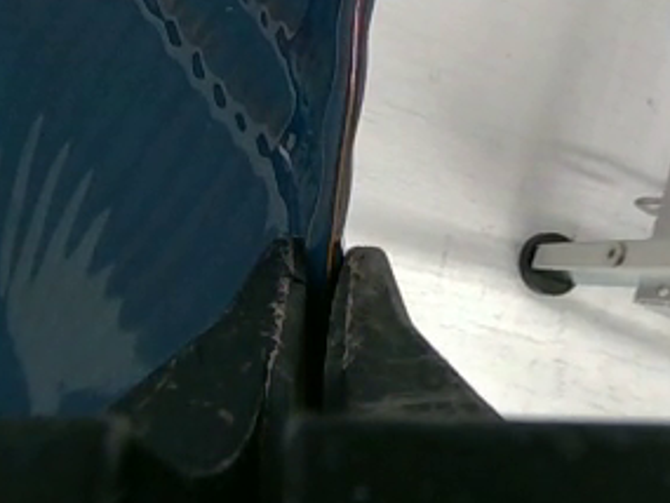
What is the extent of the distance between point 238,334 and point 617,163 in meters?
0.285

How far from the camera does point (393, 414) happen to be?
0.082 meters

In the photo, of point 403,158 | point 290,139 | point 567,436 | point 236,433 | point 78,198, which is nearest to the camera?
point 567,436

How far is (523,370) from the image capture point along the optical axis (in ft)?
1.146

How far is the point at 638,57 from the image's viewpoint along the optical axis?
1.178ft

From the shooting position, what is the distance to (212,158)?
146 millimetres

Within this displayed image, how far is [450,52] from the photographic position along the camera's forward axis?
34.0 centimetres

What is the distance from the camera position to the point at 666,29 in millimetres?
363

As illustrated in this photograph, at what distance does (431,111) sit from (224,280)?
0.677 ft

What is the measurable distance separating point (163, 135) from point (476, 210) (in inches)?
8.24

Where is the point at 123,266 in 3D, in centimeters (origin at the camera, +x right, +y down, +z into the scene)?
(-3.6, 0.2, 15.8)

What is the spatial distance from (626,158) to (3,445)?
0.349 m

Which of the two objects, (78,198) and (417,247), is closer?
(78,198)

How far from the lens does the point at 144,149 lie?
0.153m

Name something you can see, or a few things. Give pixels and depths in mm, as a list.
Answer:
- small dark blue plate (102, 106): 156 mm

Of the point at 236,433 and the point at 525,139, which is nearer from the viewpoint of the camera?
the point at 236,433

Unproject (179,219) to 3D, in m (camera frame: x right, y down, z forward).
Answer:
(-0.025, -0.005, 0.151)

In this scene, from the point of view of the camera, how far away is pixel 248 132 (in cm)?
14.2
